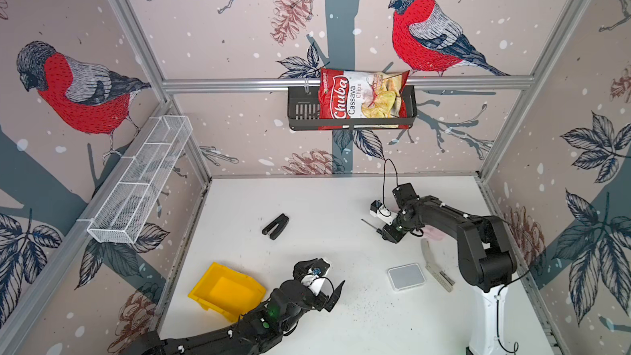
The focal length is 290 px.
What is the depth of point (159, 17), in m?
0.810
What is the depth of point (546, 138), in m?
0.880
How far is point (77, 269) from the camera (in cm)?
66.1
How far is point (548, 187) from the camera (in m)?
0.907
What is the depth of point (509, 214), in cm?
110.5
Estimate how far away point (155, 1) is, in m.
0.782
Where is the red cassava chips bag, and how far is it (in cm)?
(344, 94), 89.1 cm
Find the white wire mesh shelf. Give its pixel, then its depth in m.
(117, 217), 0.710 m
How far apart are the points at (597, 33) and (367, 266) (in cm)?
86.7
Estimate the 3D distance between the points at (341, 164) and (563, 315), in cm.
89.2
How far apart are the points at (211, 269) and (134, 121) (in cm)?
48.8
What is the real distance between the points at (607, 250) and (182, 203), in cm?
136.9
